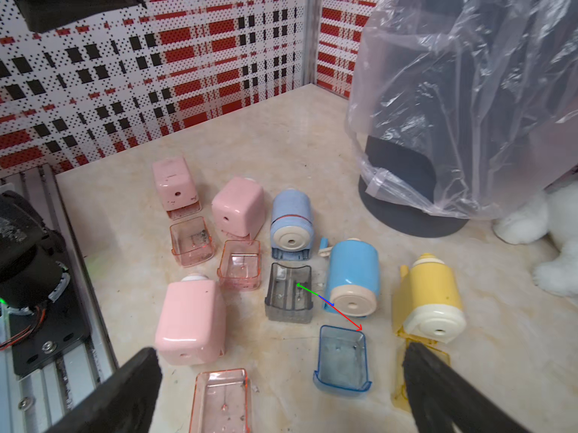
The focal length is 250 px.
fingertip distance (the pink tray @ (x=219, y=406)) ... 9 inches
